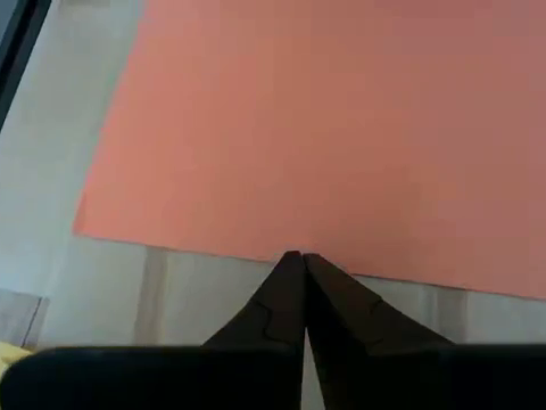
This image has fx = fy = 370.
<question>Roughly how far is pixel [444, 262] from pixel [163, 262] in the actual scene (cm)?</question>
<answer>It's about 9.0 cm.</answer>
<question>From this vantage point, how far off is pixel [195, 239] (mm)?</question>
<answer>Its depth is about 126 mm.</answer>
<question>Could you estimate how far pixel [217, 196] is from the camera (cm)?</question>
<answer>12.9 cm.</answer>
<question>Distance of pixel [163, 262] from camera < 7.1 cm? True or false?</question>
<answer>False.</answer>
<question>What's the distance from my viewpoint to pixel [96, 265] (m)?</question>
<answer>0.131 m.</answer>
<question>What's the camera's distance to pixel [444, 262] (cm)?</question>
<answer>It's 10.8 cm away.</answer>
